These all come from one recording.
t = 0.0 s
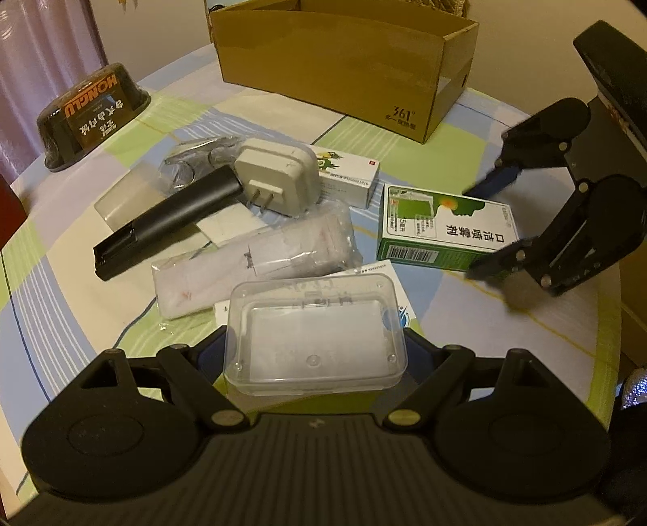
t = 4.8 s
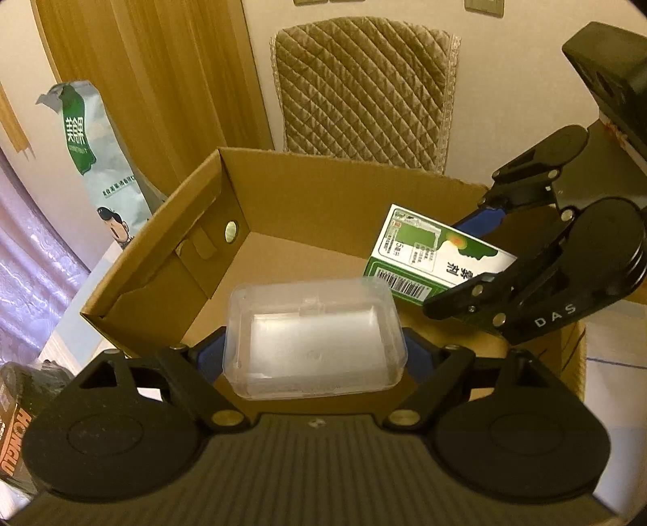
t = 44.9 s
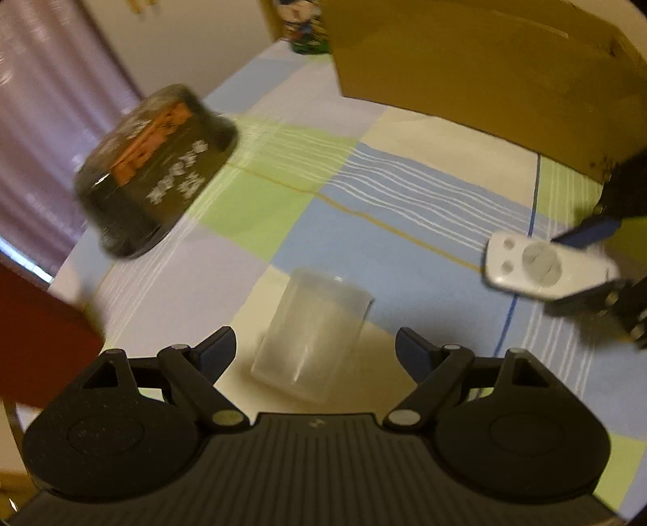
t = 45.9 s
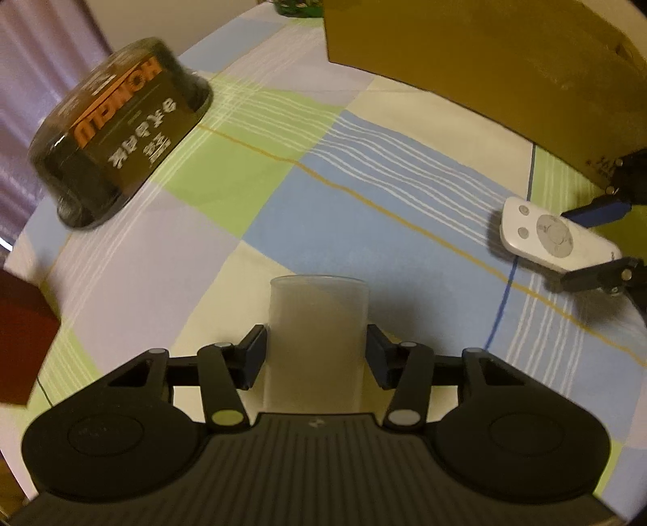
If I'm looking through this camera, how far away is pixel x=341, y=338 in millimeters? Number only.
142
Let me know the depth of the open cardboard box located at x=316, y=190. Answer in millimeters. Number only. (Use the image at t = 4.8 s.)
279
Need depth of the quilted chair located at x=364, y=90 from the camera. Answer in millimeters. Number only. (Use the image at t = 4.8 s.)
574
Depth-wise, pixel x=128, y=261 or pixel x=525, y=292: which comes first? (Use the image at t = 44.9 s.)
pixel x=525, y=292
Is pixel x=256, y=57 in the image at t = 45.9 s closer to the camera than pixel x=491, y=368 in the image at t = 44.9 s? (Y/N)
N.
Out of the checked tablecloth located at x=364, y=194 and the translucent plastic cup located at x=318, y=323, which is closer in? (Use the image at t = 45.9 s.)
translucent plastic cup
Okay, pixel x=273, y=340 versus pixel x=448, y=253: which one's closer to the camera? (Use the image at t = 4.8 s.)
pixel x=273, y=340
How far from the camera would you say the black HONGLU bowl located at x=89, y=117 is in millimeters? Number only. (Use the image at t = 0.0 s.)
304
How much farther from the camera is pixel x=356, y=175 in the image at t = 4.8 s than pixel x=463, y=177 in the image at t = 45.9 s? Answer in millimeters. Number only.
45
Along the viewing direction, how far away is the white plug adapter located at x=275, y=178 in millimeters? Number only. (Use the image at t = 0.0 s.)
210
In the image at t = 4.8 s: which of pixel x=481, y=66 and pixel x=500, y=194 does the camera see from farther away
pixel x=481, y=66
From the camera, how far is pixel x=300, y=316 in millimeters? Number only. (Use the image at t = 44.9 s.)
201
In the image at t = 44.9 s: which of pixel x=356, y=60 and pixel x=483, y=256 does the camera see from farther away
pixel x=356, y=60
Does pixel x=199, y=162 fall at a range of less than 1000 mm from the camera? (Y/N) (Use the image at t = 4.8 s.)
Y.
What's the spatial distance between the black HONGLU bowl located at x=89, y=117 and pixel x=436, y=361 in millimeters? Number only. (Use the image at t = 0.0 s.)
486
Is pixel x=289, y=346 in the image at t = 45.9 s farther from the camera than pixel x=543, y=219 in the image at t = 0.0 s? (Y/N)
N.
